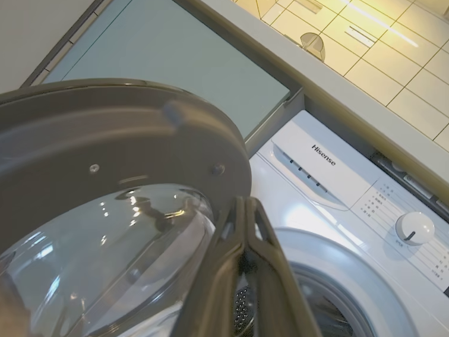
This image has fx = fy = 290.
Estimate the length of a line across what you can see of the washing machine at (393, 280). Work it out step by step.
Actual size: about 23.0 cm
Edge pixels: (352, 328), (445, 221)
Apparent size = sqrt((445 - 352)^2 + (328 - 221)^2) = 142 px
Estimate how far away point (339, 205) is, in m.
0.506
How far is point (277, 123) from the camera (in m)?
0.583
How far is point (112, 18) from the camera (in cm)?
72.6
